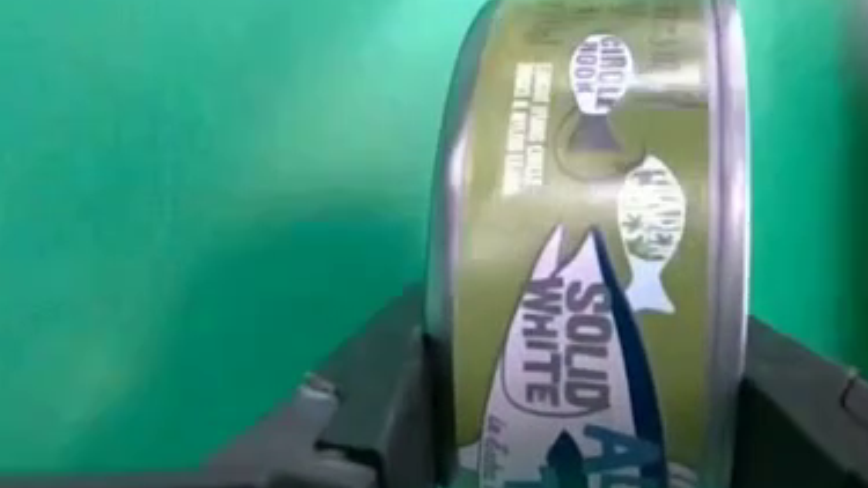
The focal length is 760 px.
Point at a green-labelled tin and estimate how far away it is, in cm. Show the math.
Location: (586, 285)
Edge pixels: (431, 261), (746, 278)
Size in the image = sqrt((746 - 431)^2 + (278 - 261)^2) = 315 px
Actual size: about 3.3 cm
Depth = focal length * actual size / size in the image = 760 * 3.3 / 315 = 8.0 cm
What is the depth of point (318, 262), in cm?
14.9
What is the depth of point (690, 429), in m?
0.079
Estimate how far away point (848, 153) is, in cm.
29.6
